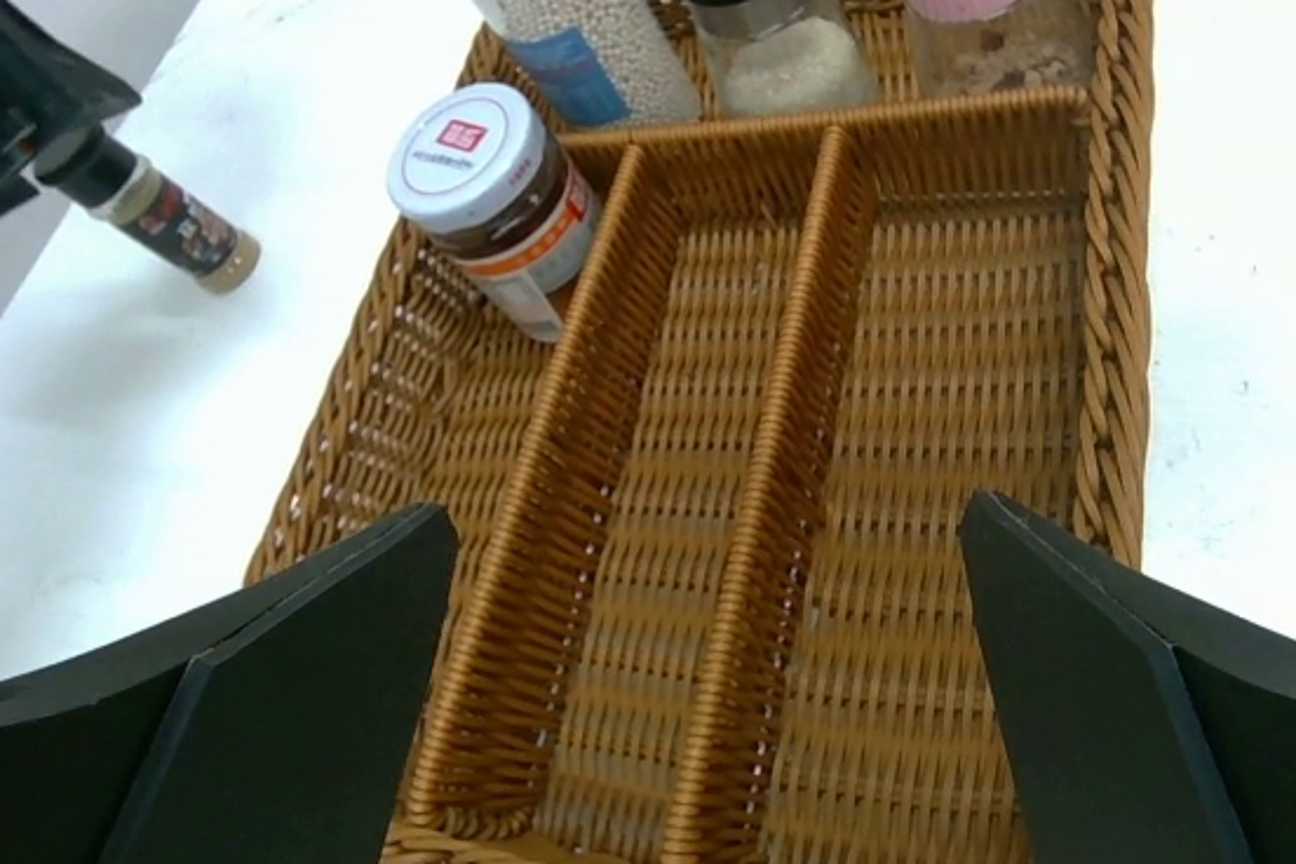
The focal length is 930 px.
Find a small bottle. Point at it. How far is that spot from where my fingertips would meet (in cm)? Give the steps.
Where the fingertips would meet: at (705, 520), depth ≈ 14.9 cm
Small bottle: at (109, 179), depth ≈ 45.3 cm
Forward = object depth - fingertip depth = 45.3 - 14.9 = 30.4 cm
Right of the fingertips ≈ -30.6 cm
Down from the fingertips ≈ -12.9 cm
Straight-line distance = √(forward² + right² + down²) = √(30.4² + (-30.6)² + (-12.9)²) = 45.0 cm
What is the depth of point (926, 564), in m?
0.30
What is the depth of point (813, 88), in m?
0.35
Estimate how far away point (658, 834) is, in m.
0.29
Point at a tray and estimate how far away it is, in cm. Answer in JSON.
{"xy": [710, 733], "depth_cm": 24.4}
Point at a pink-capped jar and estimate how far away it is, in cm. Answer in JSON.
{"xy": [996, 15], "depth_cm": 29.2}
